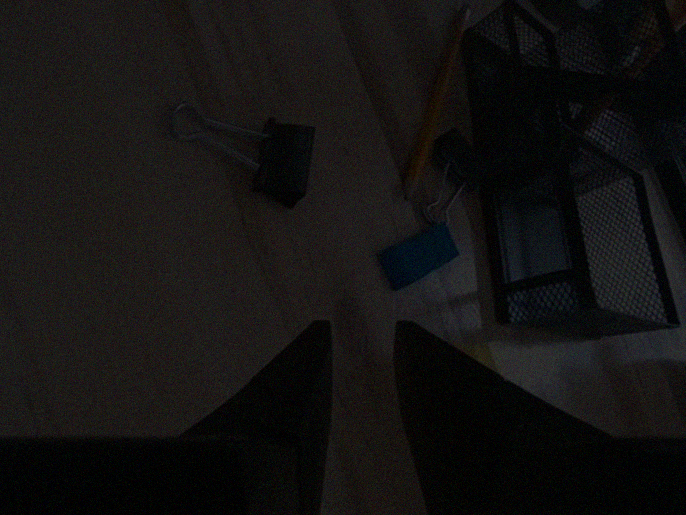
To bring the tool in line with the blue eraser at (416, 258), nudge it right.
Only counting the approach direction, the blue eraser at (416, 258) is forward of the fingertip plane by 11.1 cm.
